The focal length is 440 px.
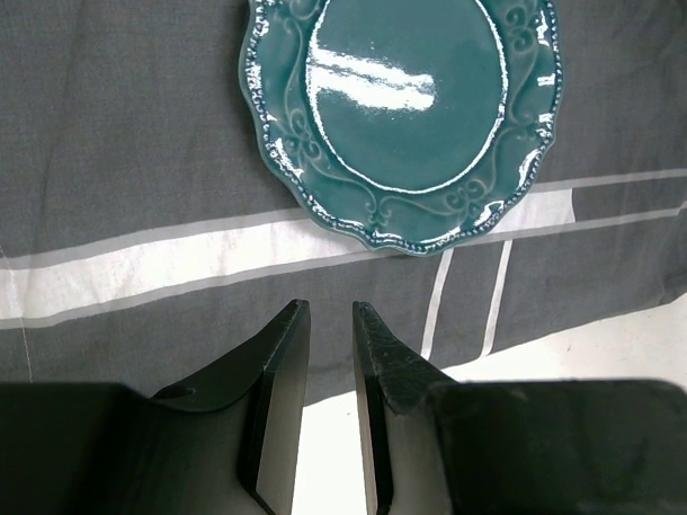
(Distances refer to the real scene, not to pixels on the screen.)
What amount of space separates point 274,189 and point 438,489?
0.226m

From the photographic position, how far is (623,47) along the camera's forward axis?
31.6cm

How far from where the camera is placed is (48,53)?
201mm

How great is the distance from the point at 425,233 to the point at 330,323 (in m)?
0.081

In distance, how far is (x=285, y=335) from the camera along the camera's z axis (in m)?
0.109

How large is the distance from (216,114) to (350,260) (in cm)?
11.3

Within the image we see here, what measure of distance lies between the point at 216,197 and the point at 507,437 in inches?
8.96

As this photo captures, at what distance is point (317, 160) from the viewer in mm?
245

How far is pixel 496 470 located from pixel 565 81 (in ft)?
1.112

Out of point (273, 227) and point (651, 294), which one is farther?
point (651, 294)

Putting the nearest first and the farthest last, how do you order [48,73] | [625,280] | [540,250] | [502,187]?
1. [48,73]
2. [502,187]
3. [540,250]
4. [625,280]

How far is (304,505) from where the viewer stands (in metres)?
0.293

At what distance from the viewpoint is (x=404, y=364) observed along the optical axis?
0.293 feet

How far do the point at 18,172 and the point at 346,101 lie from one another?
16.7 cm

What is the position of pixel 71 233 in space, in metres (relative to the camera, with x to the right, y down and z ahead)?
(-0.133, -0.012, 0.215)

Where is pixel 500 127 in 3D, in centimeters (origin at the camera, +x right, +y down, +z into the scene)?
(10.3, -8.5, 28.7)

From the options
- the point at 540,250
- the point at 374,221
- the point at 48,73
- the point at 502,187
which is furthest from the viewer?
the point at 540,250

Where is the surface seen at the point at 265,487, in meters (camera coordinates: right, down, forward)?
(-0.014, 0.041, 0.078)

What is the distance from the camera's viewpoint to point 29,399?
3.3 cm

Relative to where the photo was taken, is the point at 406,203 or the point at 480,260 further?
the point at 480,260

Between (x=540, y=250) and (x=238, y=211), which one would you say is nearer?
(x=238, y=211)

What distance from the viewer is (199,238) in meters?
0.240

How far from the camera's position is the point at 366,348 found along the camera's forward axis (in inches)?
3.90
